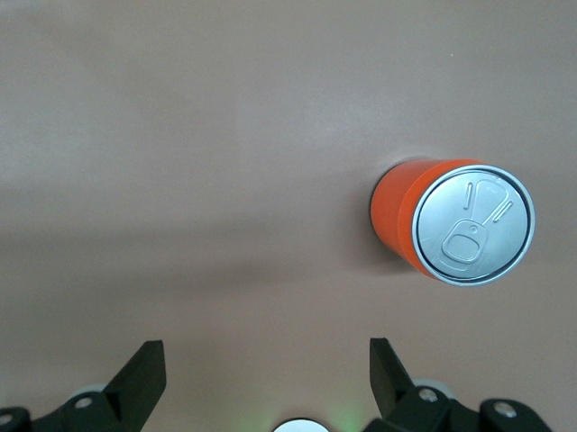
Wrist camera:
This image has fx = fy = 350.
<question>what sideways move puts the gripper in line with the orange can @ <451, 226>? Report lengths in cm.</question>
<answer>Right by 22.8 cm</answer>
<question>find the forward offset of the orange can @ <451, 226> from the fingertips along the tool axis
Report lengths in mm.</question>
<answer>Roughly 301 mm</answer>
